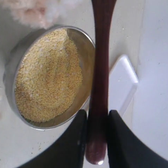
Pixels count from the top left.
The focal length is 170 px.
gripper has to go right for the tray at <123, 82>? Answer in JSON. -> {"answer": true}
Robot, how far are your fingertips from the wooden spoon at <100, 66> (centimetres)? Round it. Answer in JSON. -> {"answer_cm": 4}
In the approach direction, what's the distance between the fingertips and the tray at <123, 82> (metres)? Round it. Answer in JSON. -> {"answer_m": 0.36}
